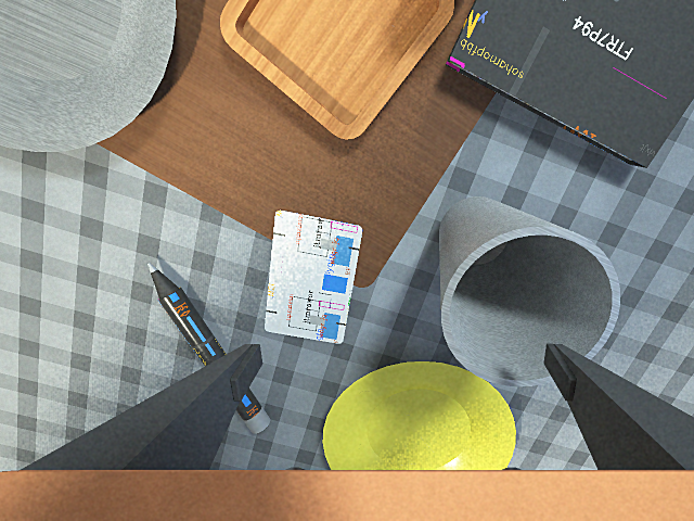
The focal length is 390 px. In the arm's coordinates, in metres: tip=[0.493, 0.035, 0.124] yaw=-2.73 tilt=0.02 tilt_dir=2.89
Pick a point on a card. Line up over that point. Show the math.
Card: pixel (311, 276)
Spot straight below the gripper: (400, 243)
Offset right in the picture: about -0.058 m
Offset up in the picture: about -0.022 m
Picture right, in the arm's axes = (cos(yaw), sin(yaw)) = (cos(-2.73), sin(-2.73)) = (-0.916, -0.400)
Picture up, in the arm's axes = (-sin(yaw), cos(yaw)) = (0.400, -0.916)
Move = offset right * picture right + offset up * picture up = -0.058 * (-0.916, -0.400) + (-0.022) * (0.400, -0.916) = (0.044, 0.043) m
Target = tip + move = (0.493, 0.035) + (0.044, 0.043) = (0.537, 0.078) m
Distance to move = sqrt(0.044^2 + 0.043^2) = 0.062 m
Lined up already (within 0.02 m)? 0.062 >= 0.02, so no
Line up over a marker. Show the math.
Marker: pixel (203, 342)
Spot straight below the gripper: (400, 243)
Offset right in the picture: about -0.130 m
Offset up in the picture: about -0.062 m
Picture right, in the arm's axes = (cos(yaw), sin(yaw)) = (cos(-2.73), sin(-2.73)) = (-0.916, -0.400)
Picture up, in the arm's axes = (-sin(yaw), cos(yaw)) = (0.400, -0.916)
Move = offset right * picture right + offset up * picture up = -0.130 * (-0.916, -0.400) + (-0.062) * (0.400, -0.916) = (0.094, 0.109) m
Target = tip + move = (0.493, 0.035) + (0.094, 0.109) = (0.587, 0.144) m
Distance to move = sqrt(0.094^2 + 0.109^2) = 0.144 m
Lined up already (within 0.02 m)? 0.144 >= 0.02, so no
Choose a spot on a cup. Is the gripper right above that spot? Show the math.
Cup: pixel (519, 291)
Spot straight below the gripper: (400, 243)
Offset right in the picture: about 0.062 m
Offset up in the picture: about -0.012 m
Picture right, in the arm's axes = (cos(yaw), sin(yaw)) = (cos(-2.73), sin(-2.73)) = (-0.916, -0.400)
Picture up, in the arm's axes = (-sin(yaw), cos(yaw)) = (0.400, -0.916)
Move = offset right * picture right + offset up * picture up = 0.062 * (-0.916, -0.400) + (-0.012) * (0.400, -0.916) = (-0.062, -0.014) m
Target = tip + move = (0.493, 0.035) + (-0.062, -0.014) = (0.431, 0.021) m
Distance to move = sqrt((-0.062)^2 + (-0.014)^2) = 0.064 m
Lined up (within 0.02 m)? 0.064 >= 0.02, so no
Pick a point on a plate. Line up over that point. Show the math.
Plate: pixel (420, 421)
Spot straight below the gripper: (400, 243)
Offset right in the picture: about 0.014 m
Offset up in the picture: about -0.138 m
Picture right, in the arm's axes = (cos(yaw), sin(yaw)) = (cos(-2.73), sin(-2.73)) = (-0.916, -0.400)
Picture up, in the arm's axes = (-sin(yaw), cos(yaw)) = (0.400, -0.916)
Move = offset right * picture right + offset up * picture up = 0.014 * (-0.916, -0.400) + (-0.138) * (0.400, -0.916) = (-0.068, 0.121) m
Target = tip + move = (0.493, 0.035) + (-0.068, 0.121) = (0.425, 0.156) m
Distance to move = sqrt((-0.068)^2 + 0.121^2) = 0.139 m
Lined up already (within 0.02 m)? 0.139 >= 0.02, so no
